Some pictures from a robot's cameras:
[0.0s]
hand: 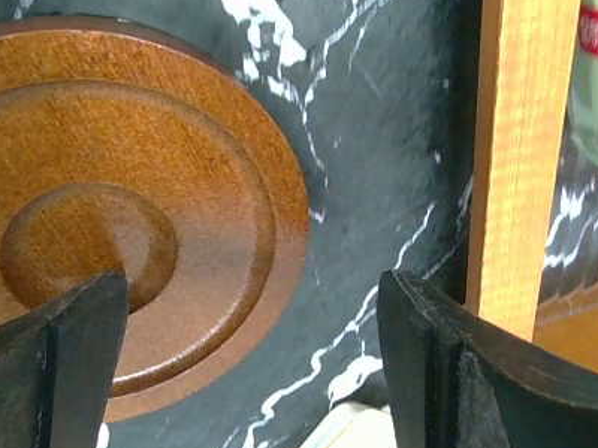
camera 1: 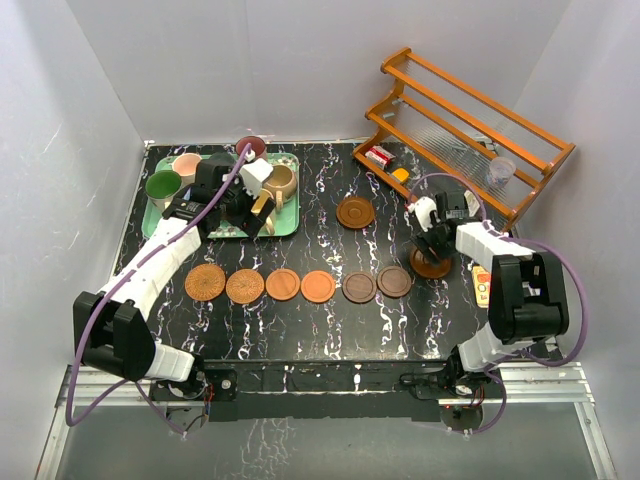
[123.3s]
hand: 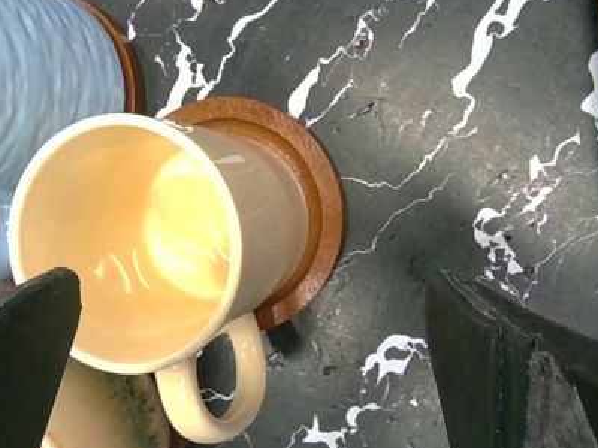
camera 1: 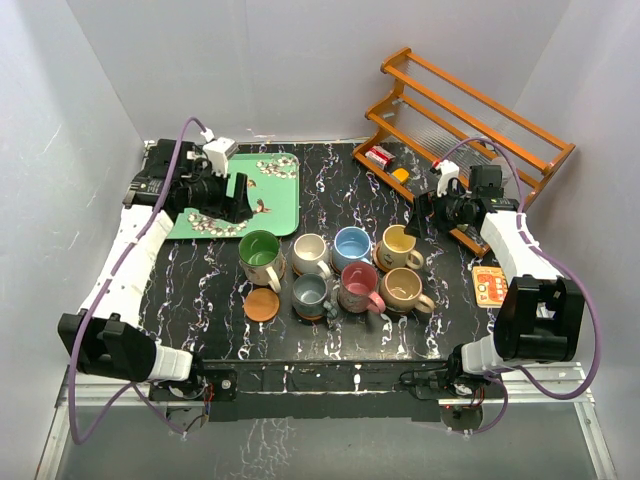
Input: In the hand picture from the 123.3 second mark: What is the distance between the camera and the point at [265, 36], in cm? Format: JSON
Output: {"result_cm": 27.1}
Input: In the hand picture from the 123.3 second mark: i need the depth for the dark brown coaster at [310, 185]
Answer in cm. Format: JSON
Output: {"result_cm": 26.0}
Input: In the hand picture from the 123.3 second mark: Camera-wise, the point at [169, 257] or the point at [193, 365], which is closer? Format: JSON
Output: {"result": "point at [193, 365]"}
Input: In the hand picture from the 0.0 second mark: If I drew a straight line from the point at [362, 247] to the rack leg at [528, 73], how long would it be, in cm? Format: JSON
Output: {"result_cm": 6.9}
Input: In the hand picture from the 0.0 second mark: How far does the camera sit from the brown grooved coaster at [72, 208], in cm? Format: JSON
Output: {"result_cm": 13.4}
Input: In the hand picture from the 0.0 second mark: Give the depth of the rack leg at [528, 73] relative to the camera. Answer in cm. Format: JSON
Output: {"result_cm": 13.6}
